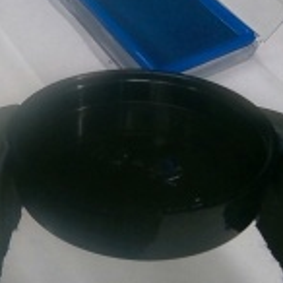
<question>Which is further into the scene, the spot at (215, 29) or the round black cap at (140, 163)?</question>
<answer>The spot at (215, 29)</answer>
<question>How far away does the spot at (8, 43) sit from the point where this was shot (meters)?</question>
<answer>0.236 m</answer>
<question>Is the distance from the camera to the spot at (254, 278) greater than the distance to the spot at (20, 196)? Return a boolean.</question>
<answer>True</answer>
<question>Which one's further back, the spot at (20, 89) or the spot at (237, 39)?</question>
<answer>The spot at (237, 39)</answer>
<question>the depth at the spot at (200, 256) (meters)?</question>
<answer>0.189 m</answer>
